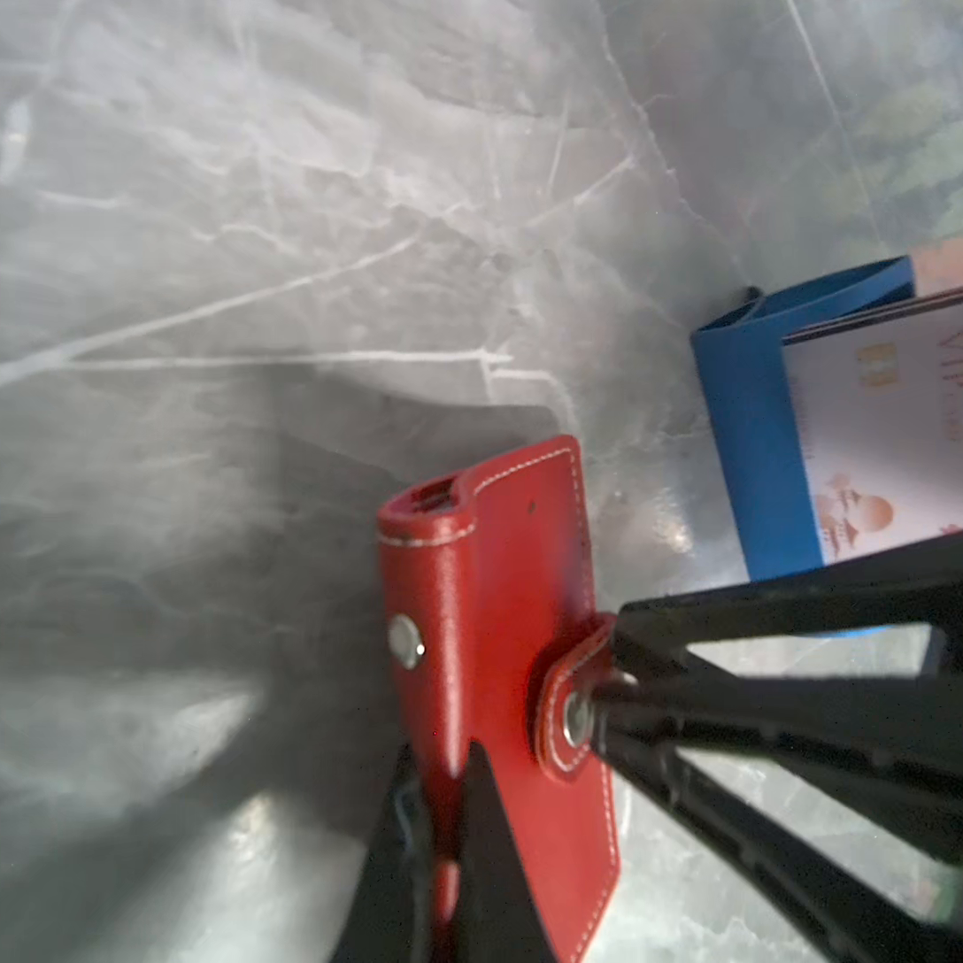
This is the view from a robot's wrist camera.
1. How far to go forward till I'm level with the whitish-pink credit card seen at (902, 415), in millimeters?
93
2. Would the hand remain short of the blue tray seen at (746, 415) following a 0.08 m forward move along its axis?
Yes.
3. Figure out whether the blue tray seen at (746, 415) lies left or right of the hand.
right
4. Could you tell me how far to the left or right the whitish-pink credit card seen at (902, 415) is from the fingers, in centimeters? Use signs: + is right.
+12.8
